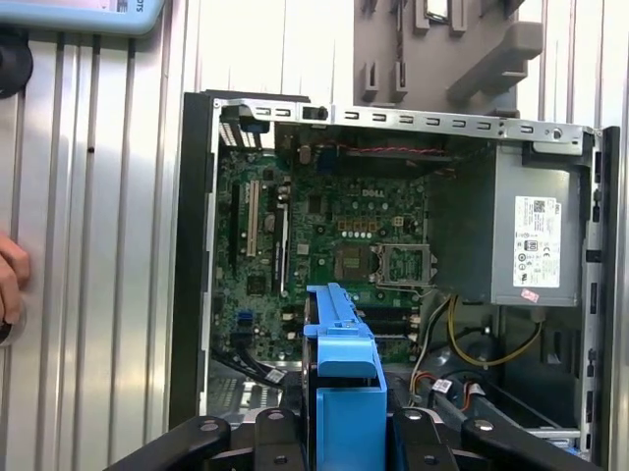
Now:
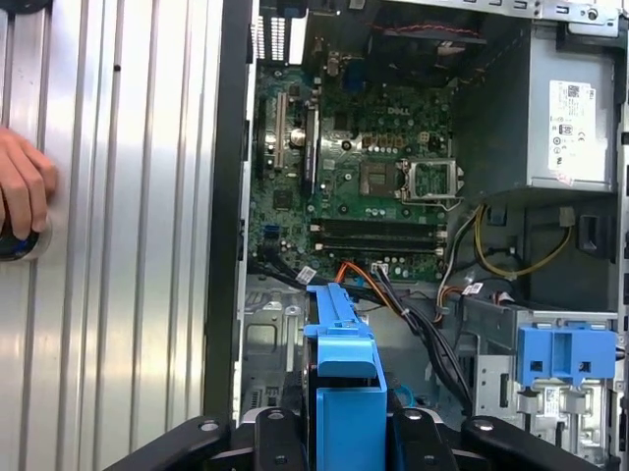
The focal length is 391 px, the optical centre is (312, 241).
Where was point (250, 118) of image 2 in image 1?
[209, 248]
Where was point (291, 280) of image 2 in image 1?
[261, 378]
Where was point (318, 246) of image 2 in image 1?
[291, 335]
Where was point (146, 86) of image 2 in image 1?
[120, 169]
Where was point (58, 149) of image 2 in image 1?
[32, 235]
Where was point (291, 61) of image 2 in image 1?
[264, 146]
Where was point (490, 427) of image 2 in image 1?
on the gripper
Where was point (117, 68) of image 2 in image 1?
[91, 150]
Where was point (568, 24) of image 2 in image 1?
[533, 143]
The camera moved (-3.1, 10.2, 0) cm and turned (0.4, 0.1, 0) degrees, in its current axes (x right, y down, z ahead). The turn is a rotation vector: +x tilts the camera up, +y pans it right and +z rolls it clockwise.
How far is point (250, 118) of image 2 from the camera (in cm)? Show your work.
Same point in image 1: (209, 248)
Lens distortion: small
With the camera's turn undone = (209, 248) rotated by (-0.4, -0.1, 0) degrees = (208, 251)
Disparity in y = 251 − 118 = 133 px
Pixels from centre = 251 − 241 = 10 px
Depth = (focal length × move down − pixels from centre × move ahead) / disparity = (391 × 10.2 − 10 × 0) / 133 = (3988.2 − 0) / 133 = 3988.2 / 133 = 30.0 cm
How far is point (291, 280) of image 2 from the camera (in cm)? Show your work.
Same point in image 1: (261, 378)
Lens distortion: small
With the camera's turn undone = (261, 378) rotated by (-0.4, -0.1, 0) degrees = (260, 381)
Disparity in y = 381 − 280 = 101 px
Pixels from centre = 381 − 241 = 140 px
Depth = (focal length × move down − pixels from centre × move ahead) / disparity = (391 × 10.2 − 140 × 0) / 101 = (3988.2 − 0) / 101 = 3988.2 / 101 = 39.5 cm
